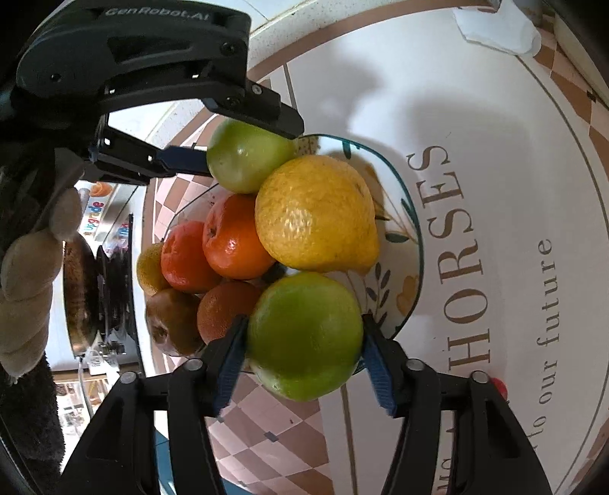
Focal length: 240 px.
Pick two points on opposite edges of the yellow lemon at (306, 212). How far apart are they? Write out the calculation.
True span ≈ 5.6 cm
Edges: (255, 211), (374, 215)
Span in pixels = √((374 − 255)² + (215 − 211)²) = 119 px
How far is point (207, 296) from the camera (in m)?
0.15
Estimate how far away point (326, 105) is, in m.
0.17
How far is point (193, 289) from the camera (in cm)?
17.9
